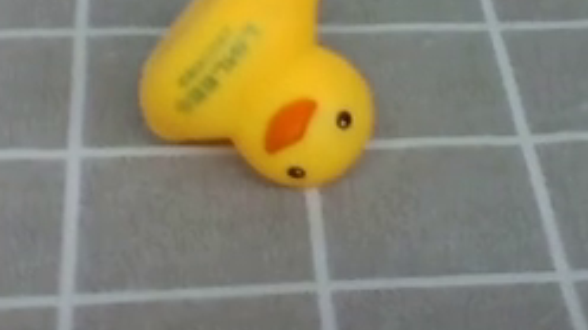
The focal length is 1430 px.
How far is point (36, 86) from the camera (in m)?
0.325
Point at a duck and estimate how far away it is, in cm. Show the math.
Location: (240, 74)
Opposite edges: (174, 24), (370, 98)
Size in the image = √((370 − 174)² + (98 − 24)²) = 210 px
Real size ≈ 4.4 cm
Distance = focal length × real size / size in the image = 1430 × 4.4 / 210 = 30.0 cm
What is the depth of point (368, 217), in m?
0.304
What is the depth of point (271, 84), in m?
0.293
